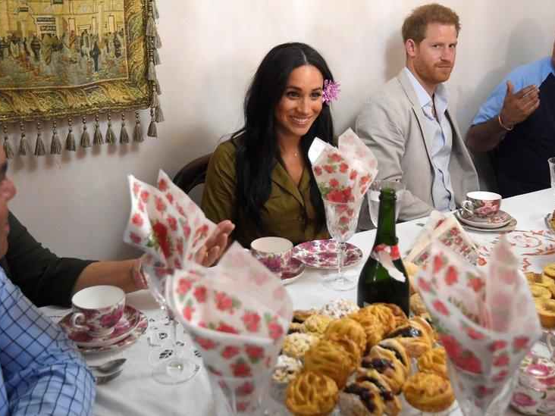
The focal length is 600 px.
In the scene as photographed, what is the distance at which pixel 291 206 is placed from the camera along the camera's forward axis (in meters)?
2.08

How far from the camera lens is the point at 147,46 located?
84.6 inches

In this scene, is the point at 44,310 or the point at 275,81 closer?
the point at 44,310

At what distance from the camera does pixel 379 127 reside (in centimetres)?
250

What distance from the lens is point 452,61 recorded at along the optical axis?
8.65ft

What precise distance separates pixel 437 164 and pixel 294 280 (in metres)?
1.45

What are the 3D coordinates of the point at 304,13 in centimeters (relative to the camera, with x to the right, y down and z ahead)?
(11, -82, 256)

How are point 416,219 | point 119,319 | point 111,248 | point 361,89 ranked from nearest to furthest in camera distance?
point 119,319 < point 416,219 < point 111,248 < point 361,89

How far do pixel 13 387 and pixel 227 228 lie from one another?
0.48m

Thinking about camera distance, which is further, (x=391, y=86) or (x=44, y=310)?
(x=391, y=86)

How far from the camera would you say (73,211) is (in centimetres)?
223

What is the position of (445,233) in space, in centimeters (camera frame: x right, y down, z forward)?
(39, 6, 140)

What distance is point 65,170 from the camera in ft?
7.13

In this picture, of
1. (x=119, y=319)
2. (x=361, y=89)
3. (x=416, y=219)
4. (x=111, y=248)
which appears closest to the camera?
(x=119, y=319)

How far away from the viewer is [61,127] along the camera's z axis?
2109 mm

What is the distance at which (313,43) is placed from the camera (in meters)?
2.62

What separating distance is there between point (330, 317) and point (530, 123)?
234cm

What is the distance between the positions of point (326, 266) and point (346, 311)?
342 mm

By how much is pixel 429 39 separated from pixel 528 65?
31.7 inches

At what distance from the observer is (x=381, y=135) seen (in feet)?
8.16

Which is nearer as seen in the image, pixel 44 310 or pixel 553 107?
pixel 44 310

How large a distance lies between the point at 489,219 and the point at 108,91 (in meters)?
1.34

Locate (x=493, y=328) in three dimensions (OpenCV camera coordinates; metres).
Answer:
(0.26, 0.15, 0.74)
